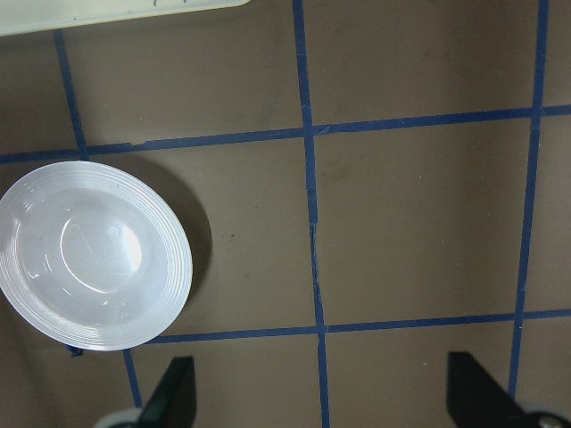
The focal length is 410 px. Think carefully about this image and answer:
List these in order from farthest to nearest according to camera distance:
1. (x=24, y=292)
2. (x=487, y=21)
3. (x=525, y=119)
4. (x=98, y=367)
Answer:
(x=98, y=367) → (x=24, y=292) → (x=525, y=119) → (x=487, y=21)

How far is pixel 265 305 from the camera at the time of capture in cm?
49.7

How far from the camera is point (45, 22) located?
41.0 cm

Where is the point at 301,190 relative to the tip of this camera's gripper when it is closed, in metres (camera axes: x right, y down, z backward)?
(0.000, -0.083, -0.297)

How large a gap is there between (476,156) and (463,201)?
51 mm

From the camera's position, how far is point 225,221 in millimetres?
468

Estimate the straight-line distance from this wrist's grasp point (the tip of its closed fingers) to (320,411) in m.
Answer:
0.43

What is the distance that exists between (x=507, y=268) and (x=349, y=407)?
10.38 inches

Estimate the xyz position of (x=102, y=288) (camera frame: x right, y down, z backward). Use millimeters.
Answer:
(-224, 92, -488)

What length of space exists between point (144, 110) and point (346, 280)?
294mm

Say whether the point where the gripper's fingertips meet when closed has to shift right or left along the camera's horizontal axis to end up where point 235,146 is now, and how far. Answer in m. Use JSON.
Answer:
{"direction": "left", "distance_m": 0.071}

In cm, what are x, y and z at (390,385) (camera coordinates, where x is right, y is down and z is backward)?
(12.7, 22.3, -52.6)

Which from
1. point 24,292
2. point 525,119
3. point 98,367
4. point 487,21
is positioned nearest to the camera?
point 487,21

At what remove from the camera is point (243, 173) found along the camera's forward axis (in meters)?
0.45

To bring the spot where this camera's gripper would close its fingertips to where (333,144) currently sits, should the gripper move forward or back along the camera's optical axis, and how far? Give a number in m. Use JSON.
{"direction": "forward", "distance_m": 0.282}

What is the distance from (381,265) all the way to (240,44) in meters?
0.29

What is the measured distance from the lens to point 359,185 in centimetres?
45.4

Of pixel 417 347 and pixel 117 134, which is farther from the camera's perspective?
pixel 417 347

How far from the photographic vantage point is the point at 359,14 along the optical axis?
405mm

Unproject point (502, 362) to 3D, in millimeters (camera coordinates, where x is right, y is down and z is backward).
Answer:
(264, 189, -513)

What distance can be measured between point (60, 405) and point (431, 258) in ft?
1.69

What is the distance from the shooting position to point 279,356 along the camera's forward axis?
51.6 cm

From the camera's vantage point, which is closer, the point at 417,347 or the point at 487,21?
the point at 487,21

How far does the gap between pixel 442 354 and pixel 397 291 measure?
107 millimetres

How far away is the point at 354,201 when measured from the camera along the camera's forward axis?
18.08 inches

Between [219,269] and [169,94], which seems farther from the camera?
[219,269]

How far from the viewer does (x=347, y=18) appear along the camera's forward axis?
40.6 centimetres
